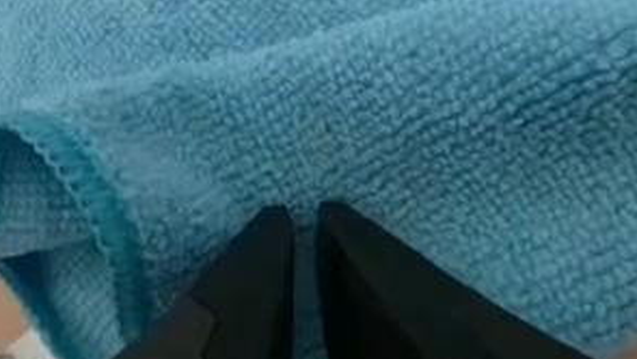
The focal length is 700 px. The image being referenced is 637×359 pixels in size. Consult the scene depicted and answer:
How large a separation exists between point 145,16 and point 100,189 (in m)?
0.037

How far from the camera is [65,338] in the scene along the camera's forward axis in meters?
0.120

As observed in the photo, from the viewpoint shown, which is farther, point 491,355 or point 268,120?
point 268,120

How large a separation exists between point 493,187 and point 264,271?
0.141 ft

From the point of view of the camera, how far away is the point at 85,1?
128 mm

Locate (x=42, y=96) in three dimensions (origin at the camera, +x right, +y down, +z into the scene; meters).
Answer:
(-0.052, -0.016, 0.126)

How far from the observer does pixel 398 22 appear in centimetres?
11.0

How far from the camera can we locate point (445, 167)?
0.355 feet

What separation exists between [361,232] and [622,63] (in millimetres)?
46

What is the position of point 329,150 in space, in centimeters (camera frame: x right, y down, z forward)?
(0.1, -0.5, 10.9)

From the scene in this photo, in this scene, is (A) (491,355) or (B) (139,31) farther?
(B) (139,31)

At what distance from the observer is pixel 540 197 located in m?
0.108

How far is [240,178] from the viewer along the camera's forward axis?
0.111 m

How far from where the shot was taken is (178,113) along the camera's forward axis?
0.112m

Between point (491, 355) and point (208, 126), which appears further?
point (208, 126)

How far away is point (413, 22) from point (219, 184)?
40 millimetres

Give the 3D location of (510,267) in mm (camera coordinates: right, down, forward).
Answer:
(27, 12, 107)

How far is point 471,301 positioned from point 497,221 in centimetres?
3.6

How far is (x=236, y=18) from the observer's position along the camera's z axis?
122mm

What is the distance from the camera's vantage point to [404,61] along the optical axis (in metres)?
0.108

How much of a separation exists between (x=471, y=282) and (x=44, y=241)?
7.0cm
